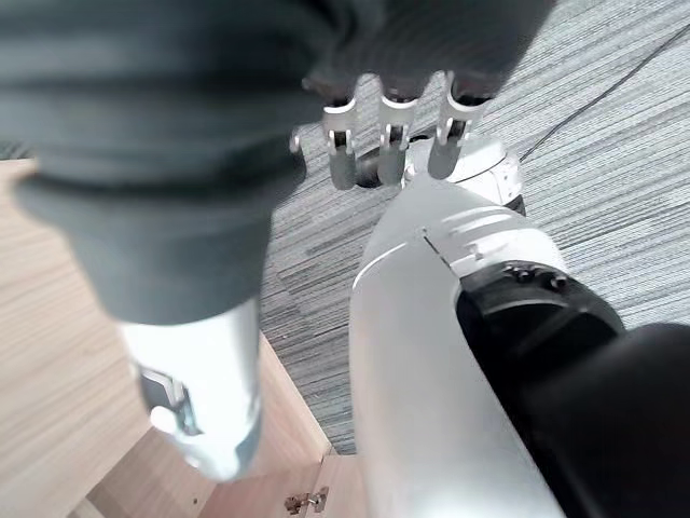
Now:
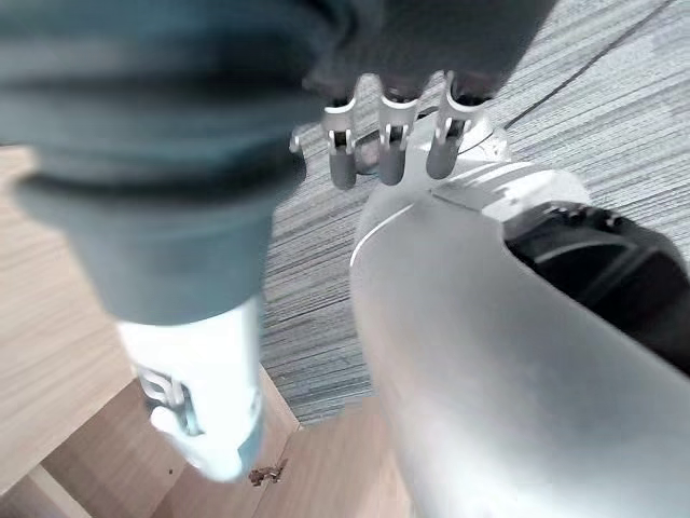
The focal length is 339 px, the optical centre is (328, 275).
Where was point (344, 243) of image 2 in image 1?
hidden
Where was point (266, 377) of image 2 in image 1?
[297, 395]
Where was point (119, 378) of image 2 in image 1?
hidden
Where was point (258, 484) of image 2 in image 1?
[295, 511]
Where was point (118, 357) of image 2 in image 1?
hidden
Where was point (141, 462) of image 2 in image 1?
[166, 490]
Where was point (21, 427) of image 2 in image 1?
[70, 457]
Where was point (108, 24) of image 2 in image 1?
on the gripper
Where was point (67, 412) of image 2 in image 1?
[118, 438]
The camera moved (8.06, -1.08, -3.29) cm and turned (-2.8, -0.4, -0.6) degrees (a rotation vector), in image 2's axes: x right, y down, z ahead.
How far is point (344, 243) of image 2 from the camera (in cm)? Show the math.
Match in image 1: hidden, so can't triangulate
Depth by eye ≈ 64.3 cm
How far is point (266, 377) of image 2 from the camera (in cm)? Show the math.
Match in image 1: (297, 395)
Lens distortion: small
Corrected for the turn = (297, 395) rotated by (2.8, 0.4, 0.6) degrees = (299, 376)
Shift in x = 299 − 266 = 33 px
Pixels from centre = 299 − 328 = -29 px
Depth = (focal length × move right − pixels from centre × move ahead) / shift = (339 × 8.06 − (-29) × (-3.29)) / 33 = (2732.34 − 95.41) / 33 = 2636.93 / 33 = 79.9 cm
